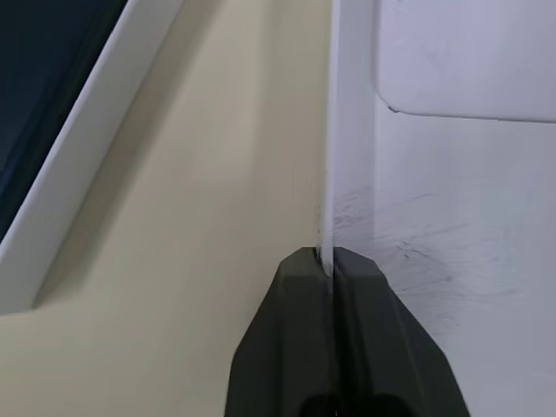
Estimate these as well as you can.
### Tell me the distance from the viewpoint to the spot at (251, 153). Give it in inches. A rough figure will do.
Approximately 4 in.

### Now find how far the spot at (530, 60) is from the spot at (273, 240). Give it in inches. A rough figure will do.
Around 3 in, point to point.

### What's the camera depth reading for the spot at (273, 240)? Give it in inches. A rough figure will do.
4 in.

